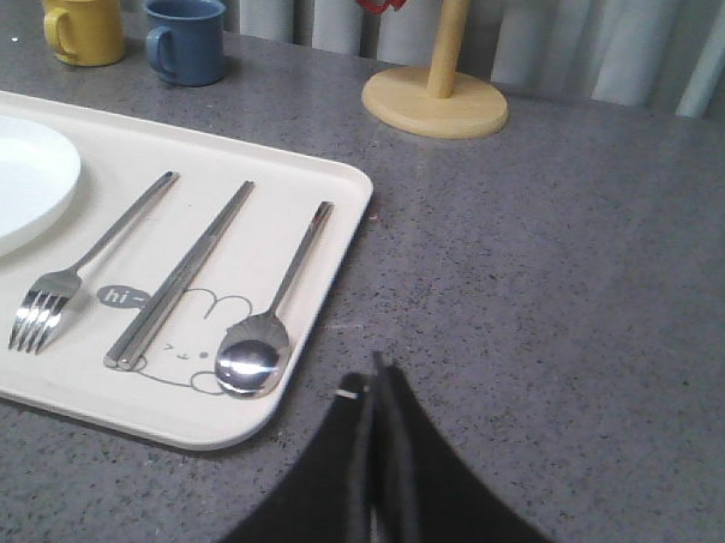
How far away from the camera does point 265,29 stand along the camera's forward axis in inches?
27.45

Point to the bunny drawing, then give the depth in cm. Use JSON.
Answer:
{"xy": [192, 342], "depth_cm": 32.5}

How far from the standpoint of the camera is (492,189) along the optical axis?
483 mm

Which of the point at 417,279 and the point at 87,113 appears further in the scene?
the point at 87,113

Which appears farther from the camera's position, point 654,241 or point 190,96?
point 190,96

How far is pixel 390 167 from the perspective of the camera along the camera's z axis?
0.49 meters

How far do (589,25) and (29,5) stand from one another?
647 millimetres

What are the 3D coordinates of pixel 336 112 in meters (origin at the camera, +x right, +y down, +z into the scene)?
(-0.025, -0.154, 0.567)

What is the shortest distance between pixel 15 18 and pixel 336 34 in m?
0.36

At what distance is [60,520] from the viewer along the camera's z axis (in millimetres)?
247

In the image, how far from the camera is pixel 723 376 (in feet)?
1.13

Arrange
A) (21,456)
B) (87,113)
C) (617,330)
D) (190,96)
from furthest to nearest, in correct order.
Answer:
(190,96) → (87,113) → (617,330) → (21,456)

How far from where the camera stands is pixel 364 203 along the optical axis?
0.43m

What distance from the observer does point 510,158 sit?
0.53 meters

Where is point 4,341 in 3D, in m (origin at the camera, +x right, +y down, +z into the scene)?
(-0.187, 0.036, 0.313)

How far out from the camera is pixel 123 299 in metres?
0.34

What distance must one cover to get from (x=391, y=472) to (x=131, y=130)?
471 millimetres

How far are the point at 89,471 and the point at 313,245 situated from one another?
0.19 metres
